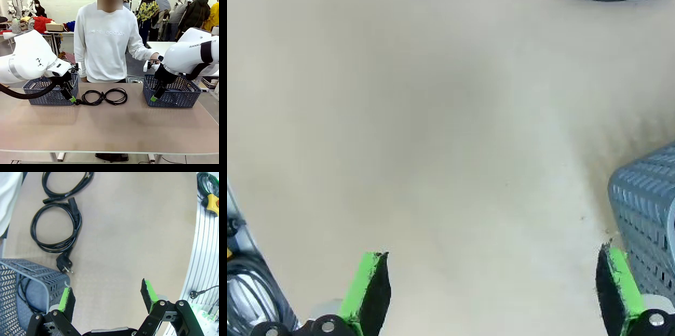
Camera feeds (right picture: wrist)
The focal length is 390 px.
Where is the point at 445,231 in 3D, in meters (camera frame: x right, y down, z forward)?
(-0.005, 0.052, 0.317)

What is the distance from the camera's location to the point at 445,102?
303 mm

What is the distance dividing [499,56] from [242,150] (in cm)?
23.8

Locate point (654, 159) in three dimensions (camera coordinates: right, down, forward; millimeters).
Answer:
(156, -6, 274)

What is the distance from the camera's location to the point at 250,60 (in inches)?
12.08

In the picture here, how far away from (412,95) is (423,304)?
6.94 inches

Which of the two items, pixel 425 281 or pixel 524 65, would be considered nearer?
pixel 524 65

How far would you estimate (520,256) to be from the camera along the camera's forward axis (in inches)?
12.48

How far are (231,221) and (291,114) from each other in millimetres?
246

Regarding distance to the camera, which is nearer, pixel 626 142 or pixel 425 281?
pixel 626 142

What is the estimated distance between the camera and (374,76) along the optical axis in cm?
30.3

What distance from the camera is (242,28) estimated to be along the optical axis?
11.94 inches

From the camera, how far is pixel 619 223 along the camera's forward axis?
0.301 m

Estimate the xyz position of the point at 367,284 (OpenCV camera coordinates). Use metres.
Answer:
(-0.026, 0.036, 0.117)

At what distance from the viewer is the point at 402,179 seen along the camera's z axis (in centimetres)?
31.3

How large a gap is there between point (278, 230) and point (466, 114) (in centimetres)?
19.5

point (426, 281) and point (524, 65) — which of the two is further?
point (426, 281)

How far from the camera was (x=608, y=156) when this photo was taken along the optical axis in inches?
11.90

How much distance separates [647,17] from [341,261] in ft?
1.106

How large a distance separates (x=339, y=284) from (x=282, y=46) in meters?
0.211

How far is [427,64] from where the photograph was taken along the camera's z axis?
30.0cm
